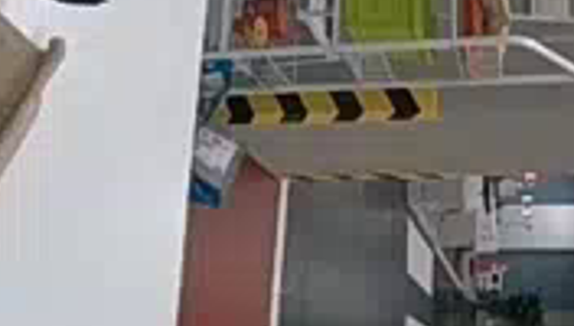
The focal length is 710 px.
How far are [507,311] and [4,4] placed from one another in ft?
41.09

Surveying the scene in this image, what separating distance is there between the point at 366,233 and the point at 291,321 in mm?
1785

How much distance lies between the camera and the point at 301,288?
358.8 cm

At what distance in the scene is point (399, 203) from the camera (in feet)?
21.17

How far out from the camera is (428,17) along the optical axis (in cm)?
166.3

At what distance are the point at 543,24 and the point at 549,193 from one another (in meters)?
10.54

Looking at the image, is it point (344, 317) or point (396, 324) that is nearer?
point (344, 317)

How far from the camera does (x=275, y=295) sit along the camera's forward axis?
3.16m

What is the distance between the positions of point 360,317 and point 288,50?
3.41 meters

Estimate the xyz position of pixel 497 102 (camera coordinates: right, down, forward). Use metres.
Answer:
(0.692, -0.199, 2.261)

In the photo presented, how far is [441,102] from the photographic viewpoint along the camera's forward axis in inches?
91.42

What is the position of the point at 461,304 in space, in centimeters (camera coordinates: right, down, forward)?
(266.6, 216.7, 1050.8)

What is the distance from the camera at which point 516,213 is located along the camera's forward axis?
39.885ft

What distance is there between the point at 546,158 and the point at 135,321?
96.34 inches

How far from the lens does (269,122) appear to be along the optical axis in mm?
2459

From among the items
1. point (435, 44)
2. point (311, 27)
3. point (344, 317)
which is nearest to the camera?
point (435, 44)

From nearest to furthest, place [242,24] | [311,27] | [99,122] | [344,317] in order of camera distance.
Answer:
[99,122]
[242,24]
[311,27]
[344,317]

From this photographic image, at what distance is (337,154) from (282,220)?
0.59 metres

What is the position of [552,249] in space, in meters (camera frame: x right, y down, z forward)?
(4.674, 1.522, 11.920)

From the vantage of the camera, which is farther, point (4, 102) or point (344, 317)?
point (344, 317)

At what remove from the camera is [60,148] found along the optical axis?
40.9cm

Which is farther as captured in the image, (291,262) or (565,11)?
(291,262)

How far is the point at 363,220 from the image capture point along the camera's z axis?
16.250 ft
